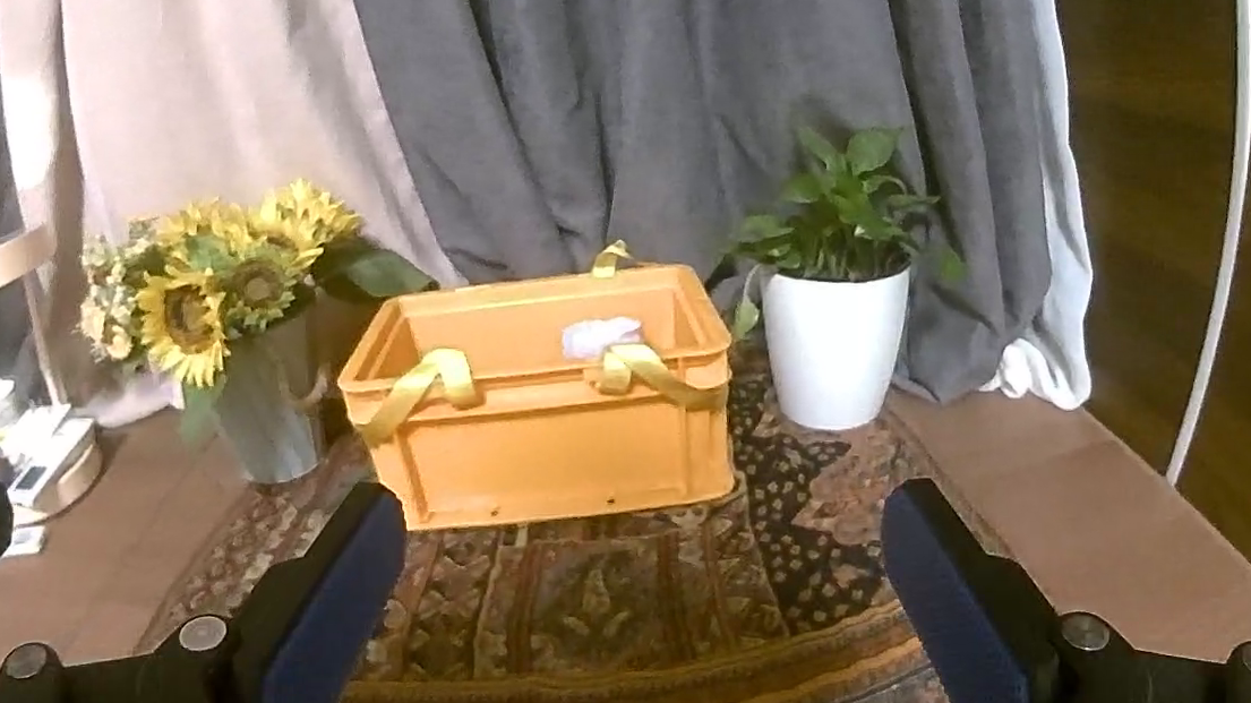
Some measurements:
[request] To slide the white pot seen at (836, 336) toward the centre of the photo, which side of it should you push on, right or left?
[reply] right
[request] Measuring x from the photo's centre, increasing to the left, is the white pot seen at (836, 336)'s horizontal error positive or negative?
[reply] negative
